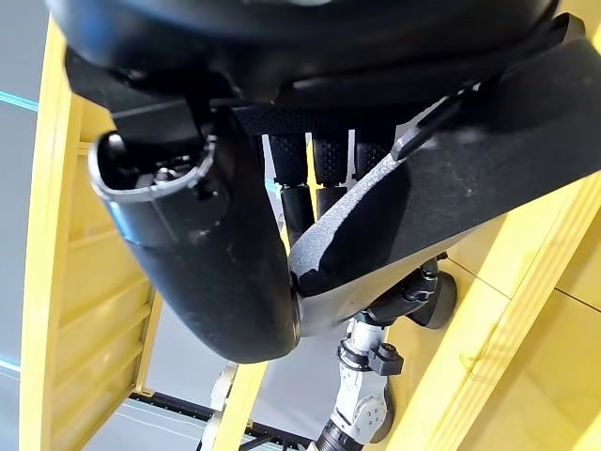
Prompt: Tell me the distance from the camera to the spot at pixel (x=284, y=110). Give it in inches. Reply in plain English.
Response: Its depth is about 3.4 inches.

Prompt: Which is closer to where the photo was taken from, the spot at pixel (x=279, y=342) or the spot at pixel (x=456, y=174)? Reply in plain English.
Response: It's the spot at pixel (x=456, y=174).

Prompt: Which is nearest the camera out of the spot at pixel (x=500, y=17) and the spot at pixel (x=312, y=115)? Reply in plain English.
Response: The spot at pixel (x=500, y=17), by the look of it.

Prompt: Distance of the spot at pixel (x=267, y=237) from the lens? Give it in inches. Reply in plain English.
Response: Estimated at 3.0 inches.

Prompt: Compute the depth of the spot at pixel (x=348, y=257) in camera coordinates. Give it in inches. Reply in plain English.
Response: The depth is 3.4 inches.

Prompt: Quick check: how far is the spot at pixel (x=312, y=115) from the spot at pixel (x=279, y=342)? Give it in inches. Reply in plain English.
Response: The distance is about 3.0 inches.

